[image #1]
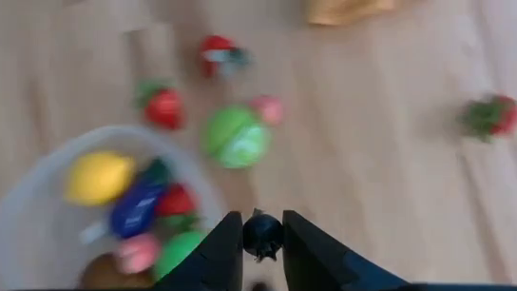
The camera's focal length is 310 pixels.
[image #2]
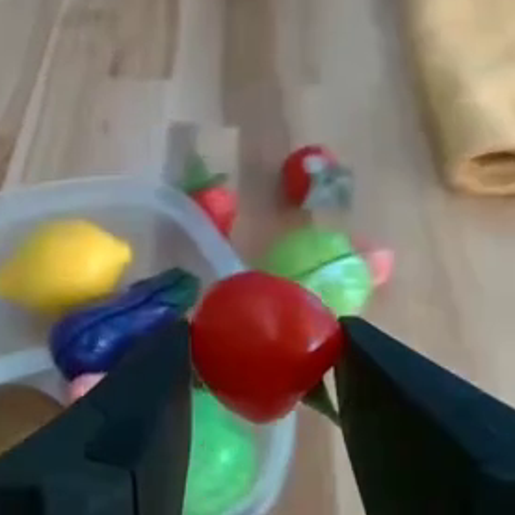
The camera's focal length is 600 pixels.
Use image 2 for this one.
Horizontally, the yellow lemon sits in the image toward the left.
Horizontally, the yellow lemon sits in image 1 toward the left.
